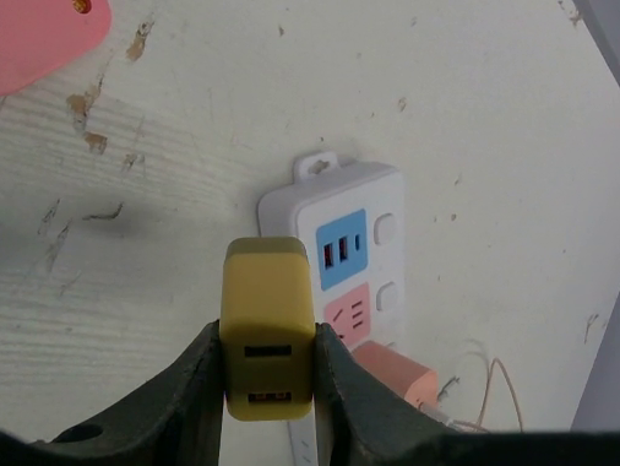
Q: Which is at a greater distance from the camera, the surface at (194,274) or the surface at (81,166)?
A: The surface at (194,274) sits farther back.
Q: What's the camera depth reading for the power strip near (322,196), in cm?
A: Around 22.0 centimeters.
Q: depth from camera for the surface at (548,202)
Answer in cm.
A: Somewhere near 47.1 centimeters.
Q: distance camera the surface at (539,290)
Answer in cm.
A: It's 51.0 centimeters away.
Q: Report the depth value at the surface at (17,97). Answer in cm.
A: The surface at (17,97) sits about 15.7 centimeters away.
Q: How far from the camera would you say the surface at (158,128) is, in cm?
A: It's roughly 19.3 centimeters from the lens.
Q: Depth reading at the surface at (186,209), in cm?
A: Roughly 21.0 centimeters.
